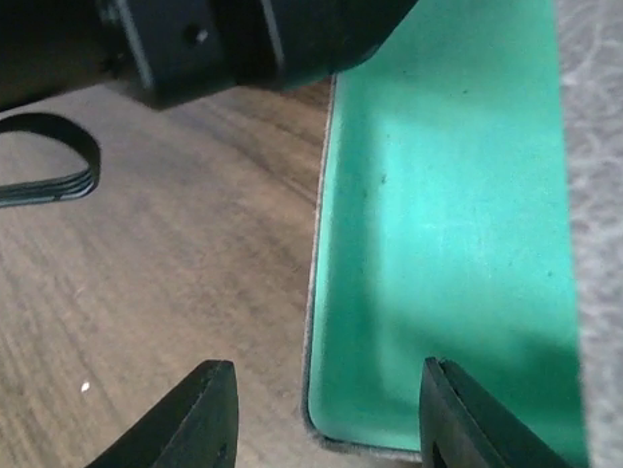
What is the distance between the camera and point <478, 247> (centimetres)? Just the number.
11.8
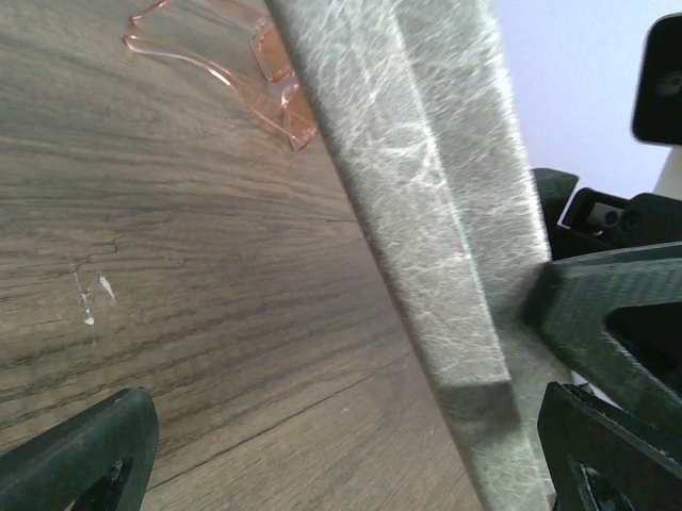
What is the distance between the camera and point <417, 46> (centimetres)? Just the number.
6.7
